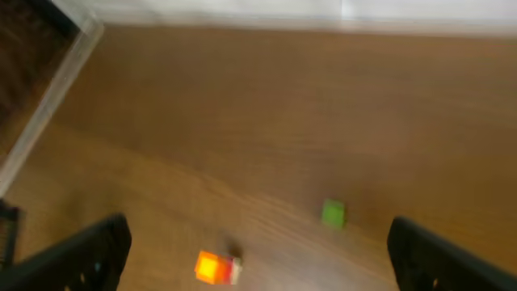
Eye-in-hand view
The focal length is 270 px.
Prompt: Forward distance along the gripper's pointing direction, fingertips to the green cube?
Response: about 21.1 cm

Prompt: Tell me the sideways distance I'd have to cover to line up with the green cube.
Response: right by 10.2 cm

